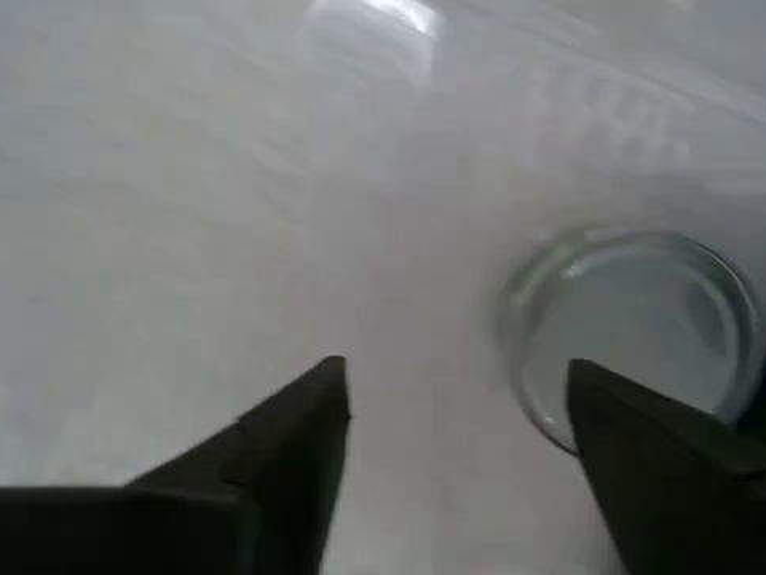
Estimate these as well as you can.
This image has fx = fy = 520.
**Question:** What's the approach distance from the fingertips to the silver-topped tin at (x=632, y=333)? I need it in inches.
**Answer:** 3.8 in.

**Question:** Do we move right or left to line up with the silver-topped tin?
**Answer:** Right.

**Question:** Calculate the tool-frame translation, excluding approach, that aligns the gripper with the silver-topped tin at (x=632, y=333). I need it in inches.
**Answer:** 3.2 in right and 1.4 in down.

